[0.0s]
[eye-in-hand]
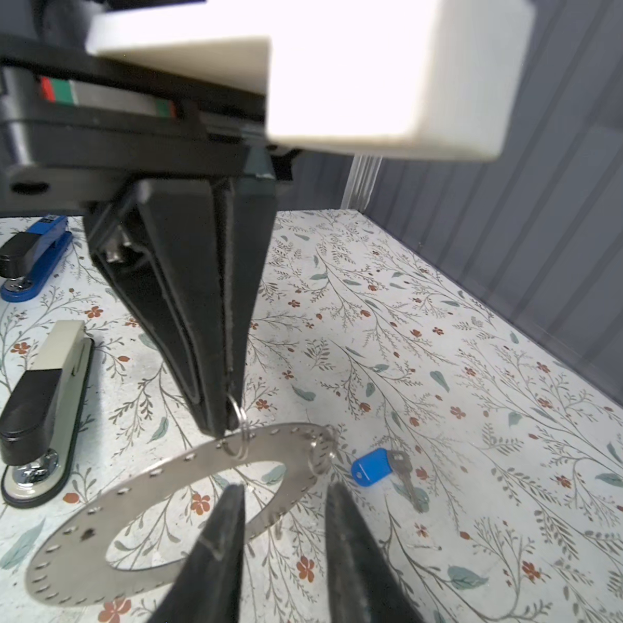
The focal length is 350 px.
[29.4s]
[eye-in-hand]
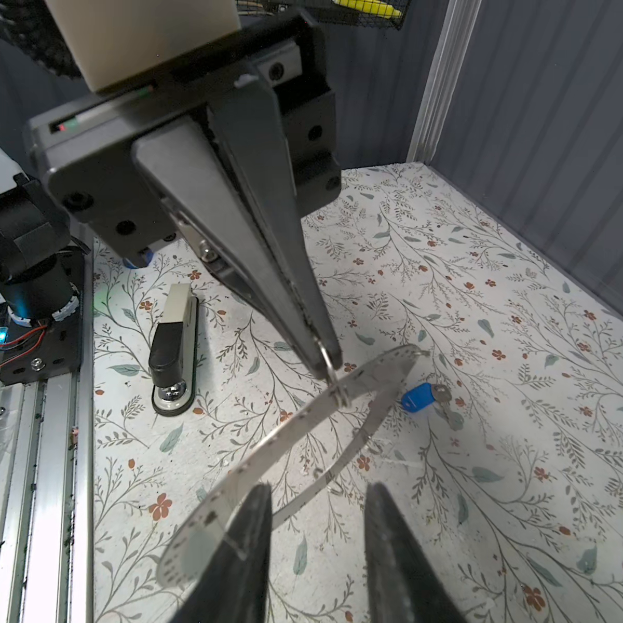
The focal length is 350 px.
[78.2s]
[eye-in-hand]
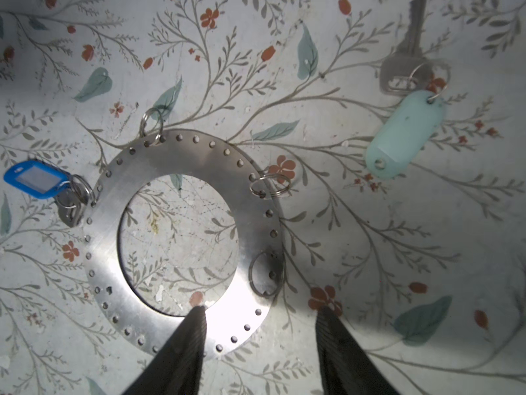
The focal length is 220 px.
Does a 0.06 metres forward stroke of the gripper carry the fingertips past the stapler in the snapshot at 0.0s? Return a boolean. false
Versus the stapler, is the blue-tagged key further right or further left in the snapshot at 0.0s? right
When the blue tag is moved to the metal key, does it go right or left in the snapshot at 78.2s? right
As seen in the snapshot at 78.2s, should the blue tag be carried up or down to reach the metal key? up
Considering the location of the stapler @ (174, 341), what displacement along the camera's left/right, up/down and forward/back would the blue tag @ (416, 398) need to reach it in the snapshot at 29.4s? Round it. 0.26 metres left, 0.07 metres up and 0.05 metres back
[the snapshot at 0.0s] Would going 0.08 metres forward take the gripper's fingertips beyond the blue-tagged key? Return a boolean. false
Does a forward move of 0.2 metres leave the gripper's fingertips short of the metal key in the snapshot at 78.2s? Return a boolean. false
